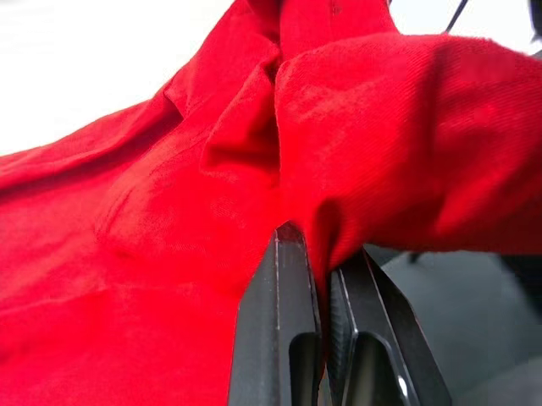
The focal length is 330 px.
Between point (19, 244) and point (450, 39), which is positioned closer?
point (450, 39)

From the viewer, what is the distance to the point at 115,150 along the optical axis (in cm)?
19.6

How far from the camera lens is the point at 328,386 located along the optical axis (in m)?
0.076

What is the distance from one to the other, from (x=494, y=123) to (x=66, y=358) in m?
0.152

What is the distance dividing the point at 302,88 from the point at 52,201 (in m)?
0.181

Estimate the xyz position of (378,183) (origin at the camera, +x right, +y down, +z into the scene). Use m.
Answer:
(0.021, -0.003, 0.064)

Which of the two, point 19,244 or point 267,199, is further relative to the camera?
point 19,244

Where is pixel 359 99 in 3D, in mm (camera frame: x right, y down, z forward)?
(19, -22, 70)

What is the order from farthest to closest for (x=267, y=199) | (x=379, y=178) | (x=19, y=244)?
1. (x=19, y=244)
2. (x=267, y=199)
3. (x=379, y=178)

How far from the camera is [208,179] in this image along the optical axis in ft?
0.408

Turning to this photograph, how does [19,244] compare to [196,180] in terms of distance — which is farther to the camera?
[19,244]

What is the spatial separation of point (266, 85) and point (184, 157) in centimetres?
4.8

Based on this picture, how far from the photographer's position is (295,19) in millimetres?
126

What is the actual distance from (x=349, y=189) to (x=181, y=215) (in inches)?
3.06

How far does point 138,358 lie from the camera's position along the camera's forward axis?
10.8 cm

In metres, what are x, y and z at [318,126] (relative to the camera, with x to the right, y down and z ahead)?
(0.011, -0.017, 0.076)

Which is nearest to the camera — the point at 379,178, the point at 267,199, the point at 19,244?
the point at 379,178

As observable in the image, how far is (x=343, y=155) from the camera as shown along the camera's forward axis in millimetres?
68

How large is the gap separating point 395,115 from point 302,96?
0.028m

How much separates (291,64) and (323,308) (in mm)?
65

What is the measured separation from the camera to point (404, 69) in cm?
6.6

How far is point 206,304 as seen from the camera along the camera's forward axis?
10.8 cm

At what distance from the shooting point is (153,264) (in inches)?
4.89
